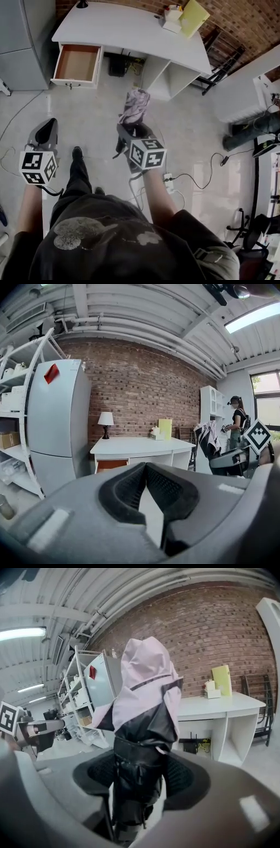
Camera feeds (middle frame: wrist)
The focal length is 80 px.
What depth would a depth sensor at the camera report for pixel x=149, y=399?
(A) 1.36 m
(B) 4.46 m
(C) 0.75 m
(D) 2.46 m
A
Is the camera closer to the drawer @ x=112, y=463 than to the desk @ x=140, y=444?
(A) No
(B) Yes
B
Let me know the depth of pixel x=92, y=429.
(A) 0.27 m
(B) 0.56 m
(C) 1.14 m
C
Give the depth of pixel x=217, y=386 relative to the camera.
(A) 3.86 m
(B) 1.06 m
(C) 7.37 m
(D) 2.02 m
D
Which is further into the scene, the lamp @ x=105, y=419 or the umbrella @ x=209, y=437?
(A) the lamp
(B) the umbrella
A
What's the distance to pixel x=142, y=421 from the camera position?
(A) 1.35 m
(B) 0.94 m
(C) 0.65 m
A
Pixel x=172, y=394: more than 3 m from the lens or not?
(A) No
(B) Yes
A
